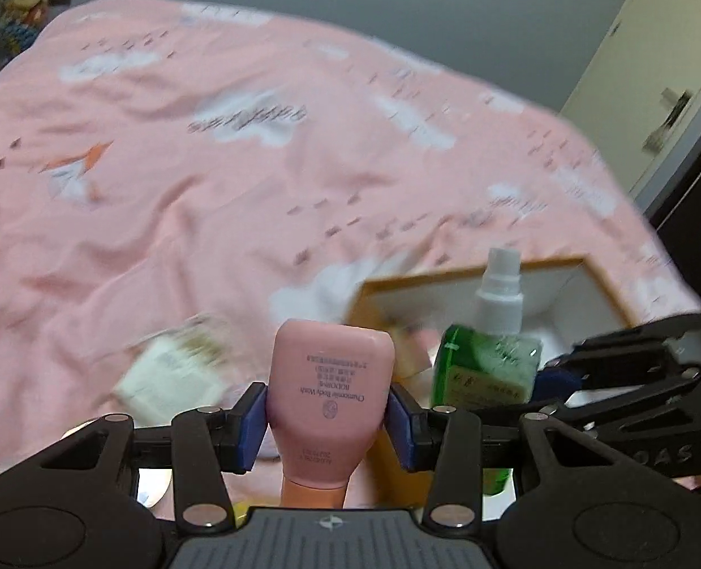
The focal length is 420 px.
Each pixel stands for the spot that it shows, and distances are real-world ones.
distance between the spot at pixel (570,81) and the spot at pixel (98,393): 299 cm
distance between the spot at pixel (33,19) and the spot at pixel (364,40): 156 cm
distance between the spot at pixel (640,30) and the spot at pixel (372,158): 252 cm
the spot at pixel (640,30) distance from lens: 178 cm
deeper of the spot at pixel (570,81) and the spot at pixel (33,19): The spot at pixel (570,81)
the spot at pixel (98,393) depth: 27 cm
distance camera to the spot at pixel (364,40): 115 cm
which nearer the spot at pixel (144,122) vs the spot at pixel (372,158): The spot at pixel (144,122)
